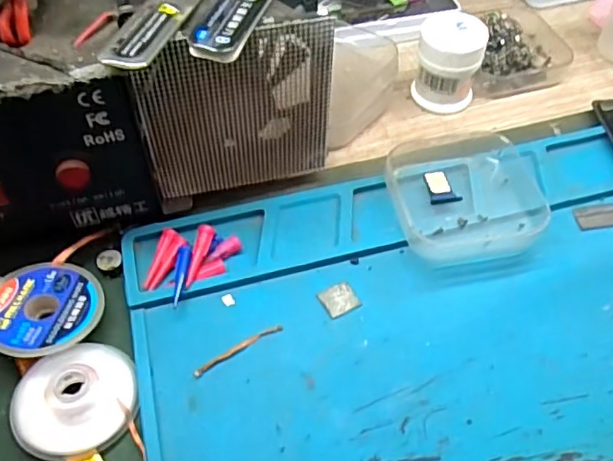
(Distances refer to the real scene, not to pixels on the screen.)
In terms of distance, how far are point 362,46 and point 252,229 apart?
0.132m

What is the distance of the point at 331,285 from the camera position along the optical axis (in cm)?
24.2

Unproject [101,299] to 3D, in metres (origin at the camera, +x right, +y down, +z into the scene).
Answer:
(-0.085, 0.028, 0.233)

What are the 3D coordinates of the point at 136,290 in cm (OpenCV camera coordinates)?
(-7.2, 2.5, 23.7)

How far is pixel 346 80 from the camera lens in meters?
0.313

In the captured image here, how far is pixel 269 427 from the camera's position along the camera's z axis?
0.206 metres

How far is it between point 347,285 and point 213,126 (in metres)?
0.089

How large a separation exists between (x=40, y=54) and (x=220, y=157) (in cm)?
8.4

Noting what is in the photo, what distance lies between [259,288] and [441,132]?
138 mm

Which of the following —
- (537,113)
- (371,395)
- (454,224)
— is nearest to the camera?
(371,395)

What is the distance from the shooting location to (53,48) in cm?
20.3

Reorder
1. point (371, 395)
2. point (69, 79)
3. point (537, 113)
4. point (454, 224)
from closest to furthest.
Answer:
1. point (69, 79)
2. point (371, 395)
3. point (454, 224)
4. point (537, 113)

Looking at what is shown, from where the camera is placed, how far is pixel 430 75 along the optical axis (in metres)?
0.303

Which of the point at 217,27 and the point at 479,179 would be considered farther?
the point at 479,179

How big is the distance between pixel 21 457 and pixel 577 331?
0.710ft

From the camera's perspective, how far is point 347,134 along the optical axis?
0.304m

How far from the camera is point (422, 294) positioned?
239mm

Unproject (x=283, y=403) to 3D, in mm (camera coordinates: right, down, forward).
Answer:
(-8, 65, 212)

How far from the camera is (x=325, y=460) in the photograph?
0.199 meters

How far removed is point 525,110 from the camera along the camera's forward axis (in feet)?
1.042

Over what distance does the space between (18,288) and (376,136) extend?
18.7 centimetres

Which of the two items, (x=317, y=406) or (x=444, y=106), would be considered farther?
(x=444, y=106)

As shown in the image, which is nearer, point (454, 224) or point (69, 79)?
point (69, 79)
